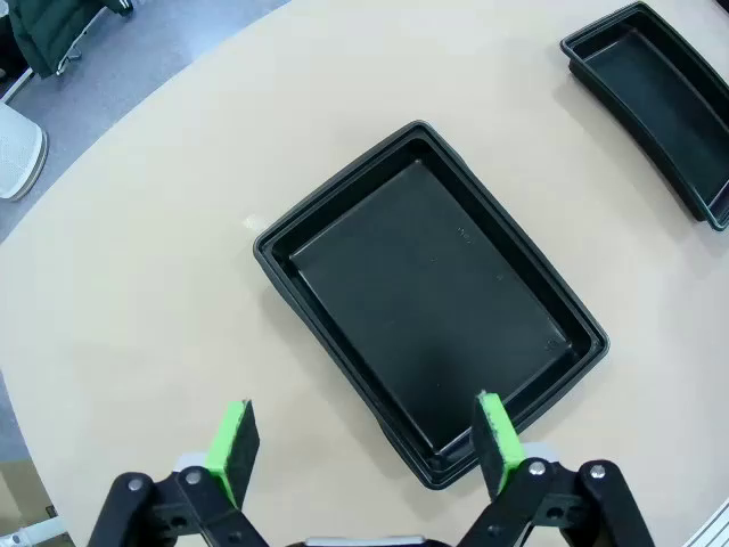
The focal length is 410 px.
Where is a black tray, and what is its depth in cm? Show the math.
Pixel: (418, 284)
Endpoints: (342, 370), (520, 230)
Size in the image = sqrt((520 - 342)^2 + (370 - 230)^2) = 226 px
Physical size ≈ 13.3 cm
Depth = focal length * physical size / size in the image = 410 * 13.3 / 226 = 24.1 cm
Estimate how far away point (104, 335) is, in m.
0.29
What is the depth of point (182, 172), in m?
0.30
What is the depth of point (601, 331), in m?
0.22
